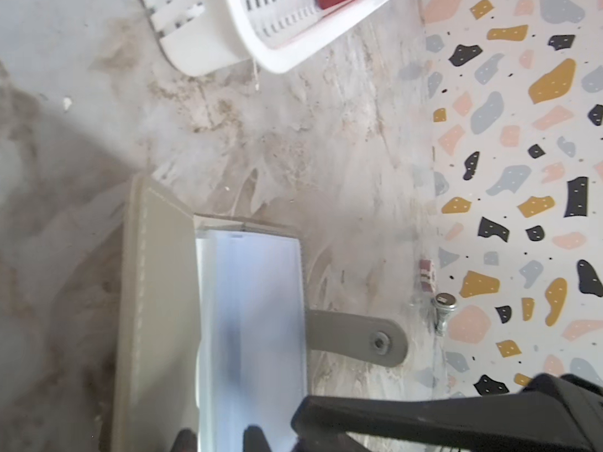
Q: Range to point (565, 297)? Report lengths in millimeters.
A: 619 millimeters.
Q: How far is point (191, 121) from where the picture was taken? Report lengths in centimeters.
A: 13.9 centimeters.
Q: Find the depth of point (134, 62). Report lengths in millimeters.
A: 115 millimeters.
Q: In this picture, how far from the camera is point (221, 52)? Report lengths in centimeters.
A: 11.9 centimeters.
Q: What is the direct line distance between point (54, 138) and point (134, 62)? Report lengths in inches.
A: 1.6 inches.
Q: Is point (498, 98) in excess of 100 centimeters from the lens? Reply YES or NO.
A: NO.
